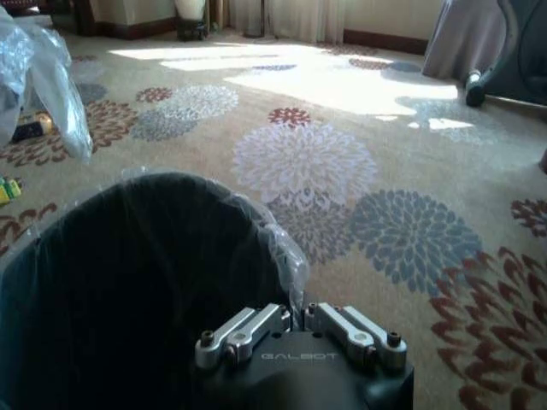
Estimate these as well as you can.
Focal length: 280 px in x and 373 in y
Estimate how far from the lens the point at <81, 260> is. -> 21.8 cm
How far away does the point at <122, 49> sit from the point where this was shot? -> 229.3 cm
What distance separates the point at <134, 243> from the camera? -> 23.4 cm
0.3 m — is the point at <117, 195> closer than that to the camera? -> yes
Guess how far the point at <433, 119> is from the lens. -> 139.9 cm
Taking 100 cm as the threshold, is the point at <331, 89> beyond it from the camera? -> yes
